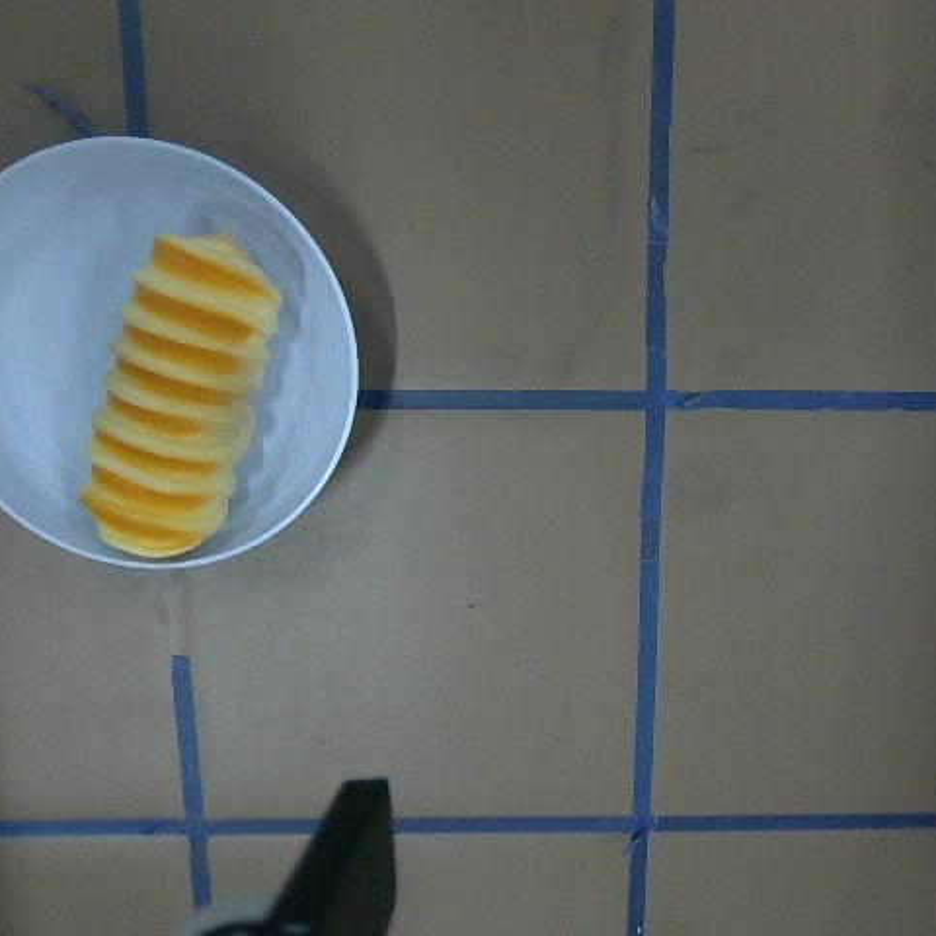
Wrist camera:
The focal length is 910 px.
Query: How much do the fingers need to go left or right to get in line with the bowl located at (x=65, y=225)? Use mm. A rough figure will do. Leave out the unit. Use signs: + is right.
Result: -261
Query: How far does the arm still need to advance before the fingertips are even with the bowl? Use mm. A rough figure will do. Leave out the unit.
Result: 280
Query: In this wrist-cam shot, should you move up or down to point straight at the bowl?
Result: up
